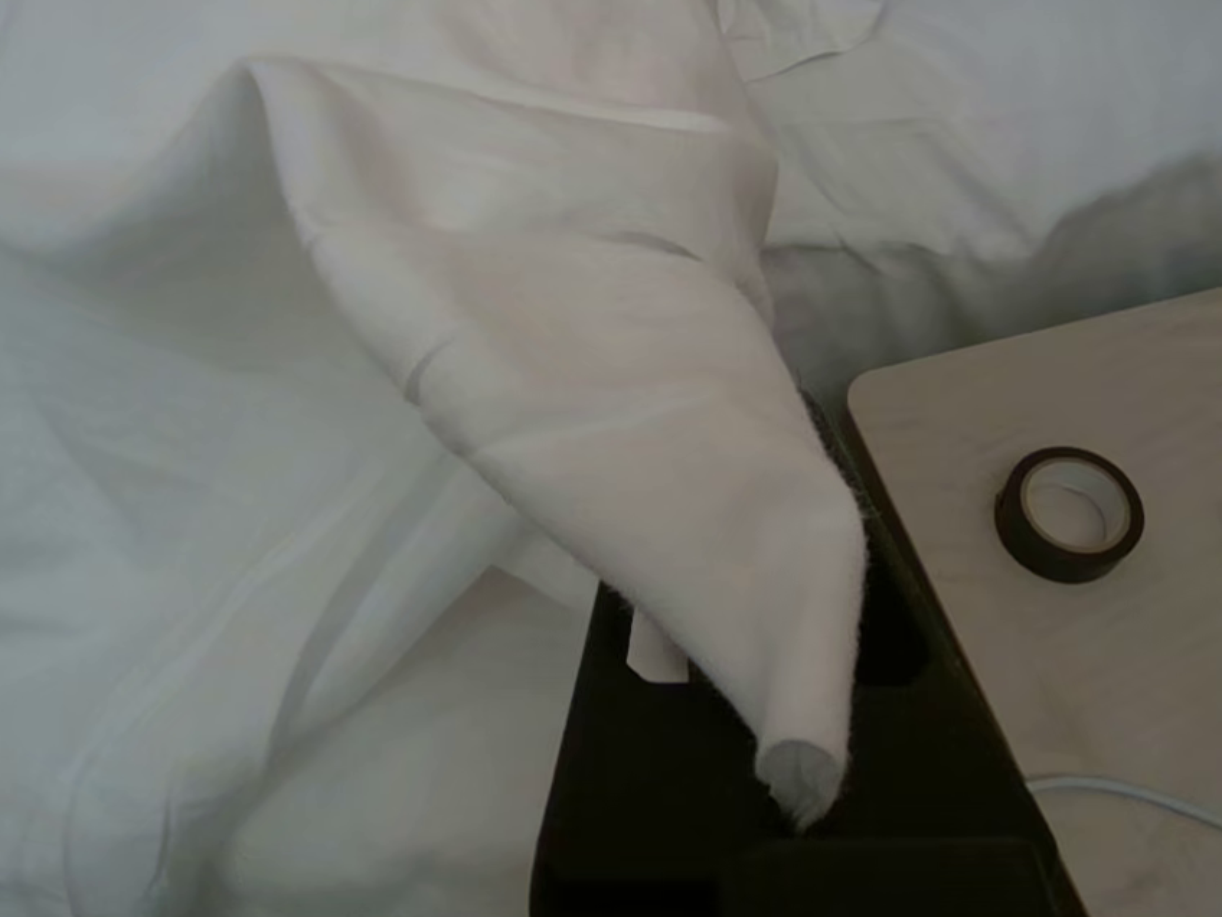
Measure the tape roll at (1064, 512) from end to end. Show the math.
True span ≈ 5.4 cm
Edges: (1009, 479), (1129, 551)
Span in pixels = √((1129 - 1009)² + (551 - 479)²) = 140 px
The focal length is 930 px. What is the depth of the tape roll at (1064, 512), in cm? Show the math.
Distance from the camera = focal length × true span / span in pixels = 930 × 5.4 / 140 = 35.9 cm
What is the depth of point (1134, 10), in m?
0.478
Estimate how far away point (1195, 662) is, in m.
0.369
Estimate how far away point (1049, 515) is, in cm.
39.6
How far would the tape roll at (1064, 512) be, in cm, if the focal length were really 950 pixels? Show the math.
Distance from the camera = focal length × true span / span in pixels = 950 × 5.4 / 140 = 36.6 cm
